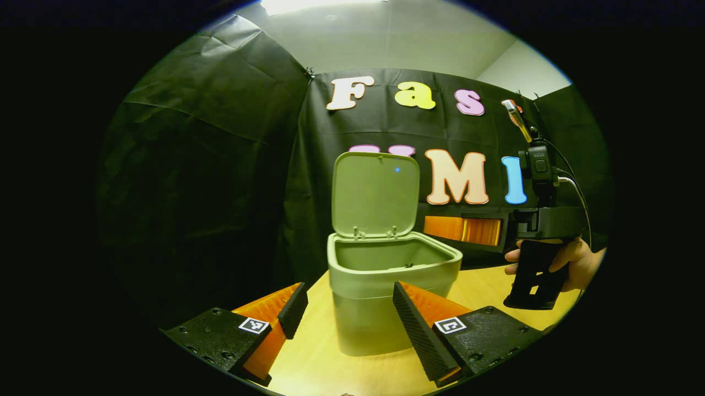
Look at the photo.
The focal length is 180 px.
<question>So how far away from us is the point at (375, 252) in this picture in millimeters? Digits only.</question>
<answer>382</answer>
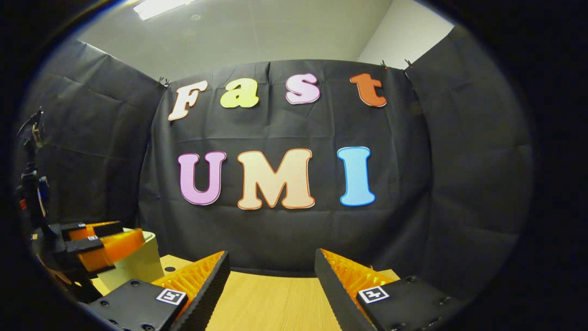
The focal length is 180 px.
<question>So how far away from us is the point at (184, 239) in this picture in millimeters? Digits only.</question>
<answer>758</answer>
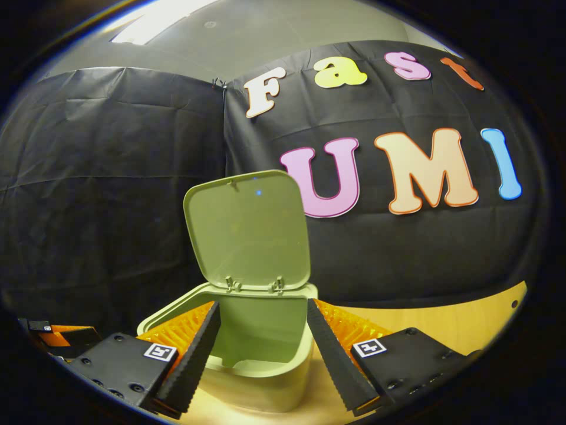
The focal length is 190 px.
<question>So how far away from us is the point at (233, 173) in this picture in millimeters? Digits only.</question>
<answer>950</answer>
